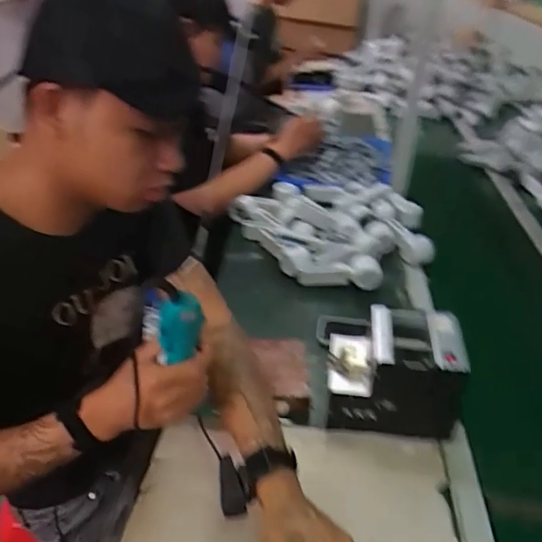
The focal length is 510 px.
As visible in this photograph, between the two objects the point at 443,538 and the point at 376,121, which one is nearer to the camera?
the point at 443,538

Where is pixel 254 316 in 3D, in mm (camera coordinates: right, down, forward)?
(-34, 95, 1074)

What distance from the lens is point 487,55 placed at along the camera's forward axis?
2.100 meters

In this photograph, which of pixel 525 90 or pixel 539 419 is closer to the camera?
pixel 539 419

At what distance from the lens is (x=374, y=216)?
121.5 centimetres

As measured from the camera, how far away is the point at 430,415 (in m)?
0.714

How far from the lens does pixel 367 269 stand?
3.423ft

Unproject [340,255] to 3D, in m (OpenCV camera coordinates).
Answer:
(0.145, -0.032, 1.074)

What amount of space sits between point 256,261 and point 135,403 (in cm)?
59.0

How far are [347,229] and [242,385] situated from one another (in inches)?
24.17

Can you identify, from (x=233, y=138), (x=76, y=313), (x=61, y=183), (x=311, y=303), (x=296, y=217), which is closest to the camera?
(x=61, y=183)

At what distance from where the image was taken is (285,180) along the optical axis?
1368mm

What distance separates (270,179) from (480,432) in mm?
1148

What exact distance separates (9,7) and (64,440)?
82.93 inches

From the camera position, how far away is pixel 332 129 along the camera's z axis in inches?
60.59

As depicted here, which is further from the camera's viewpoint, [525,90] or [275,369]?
[525,90]

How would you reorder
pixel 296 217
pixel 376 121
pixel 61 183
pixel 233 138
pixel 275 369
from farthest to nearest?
1. pixel 376 121
2. pixel 233 138
3. pixel 296 217
4. pixel 275 369
5. pixel 61 183

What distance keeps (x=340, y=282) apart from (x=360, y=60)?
69.64 inches

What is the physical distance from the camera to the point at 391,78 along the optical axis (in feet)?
7.205

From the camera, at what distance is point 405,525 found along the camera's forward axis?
62.5cm

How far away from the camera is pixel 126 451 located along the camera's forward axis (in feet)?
2.688

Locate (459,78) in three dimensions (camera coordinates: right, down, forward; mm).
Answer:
(802, -818, 2182)

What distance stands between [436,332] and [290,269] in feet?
1.299
